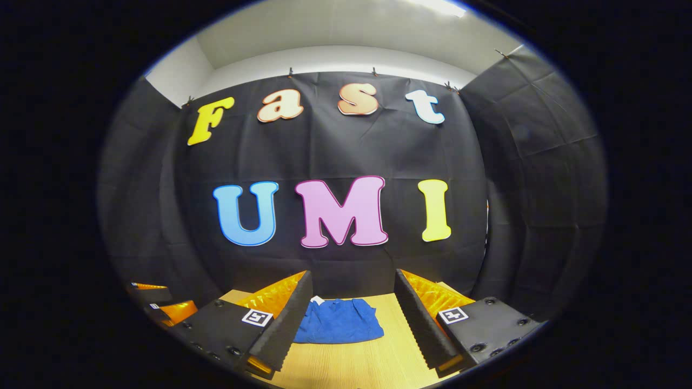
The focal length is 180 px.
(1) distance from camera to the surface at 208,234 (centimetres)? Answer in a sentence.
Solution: The image puts the surface at 208,234 at a depth of 64.5 centimetres.
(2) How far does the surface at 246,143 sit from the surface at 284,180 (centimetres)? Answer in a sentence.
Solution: The distance of the surface at 284,180 from the surface at 246,143 is about 28.2 centimetres.
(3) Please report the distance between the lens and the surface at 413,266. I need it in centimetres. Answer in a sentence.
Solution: The distance from the camera to the surface at 413,266 comes out to 68.6 centimetres.
